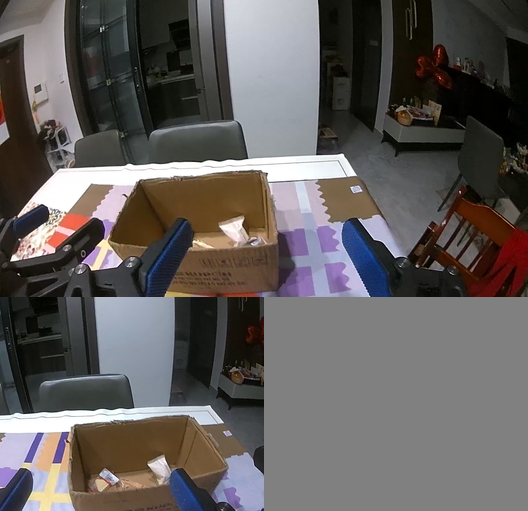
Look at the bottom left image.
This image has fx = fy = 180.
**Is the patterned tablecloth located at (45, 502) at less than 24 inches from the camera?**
Yes

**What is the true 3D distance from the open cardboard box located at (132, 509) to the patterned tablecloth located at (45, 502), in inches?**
8.4 inches

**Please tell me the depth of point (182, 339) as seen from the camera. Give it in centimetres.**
342.1 centimetres

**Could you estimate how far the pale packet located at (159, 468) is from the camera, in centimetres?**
35.4 centimetres

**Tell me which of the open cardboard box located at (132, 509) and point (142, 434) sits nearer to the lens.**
The open cardboard box located at (132, 509)

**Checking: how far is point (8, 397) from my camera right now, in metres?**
1.482 metres

